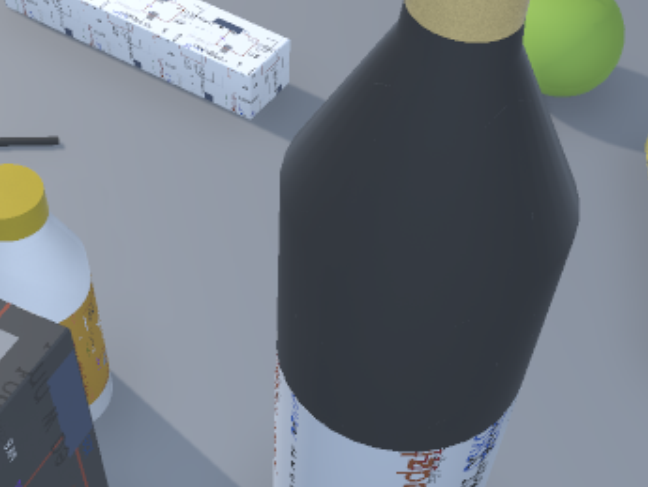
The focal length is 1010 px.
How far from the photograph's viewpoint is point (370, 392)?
0.30 metres

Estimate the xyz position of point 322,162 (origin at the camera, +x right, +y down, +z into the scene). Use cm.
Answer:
(0.0, -2.1, 27.4)

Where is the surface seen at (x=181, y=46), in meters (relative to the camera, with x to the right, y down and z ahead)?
(-0.087, -0.121, 0.645)

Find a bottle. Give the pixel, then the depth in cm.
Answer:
(414, 281), 26.5 cm

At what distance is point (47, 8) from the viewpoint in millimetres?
692

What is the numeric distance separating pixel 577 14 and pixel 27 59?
35.3 centimetres

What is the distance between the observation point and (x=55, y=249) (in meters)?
0.42

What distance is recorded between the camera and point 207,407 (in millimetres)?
513

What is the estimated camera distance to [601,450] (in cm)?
50.6

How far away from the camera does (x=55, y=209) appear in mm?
596

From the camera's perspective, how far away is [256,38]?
0.65 metres

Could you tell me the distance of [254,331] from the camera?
0.55 meters
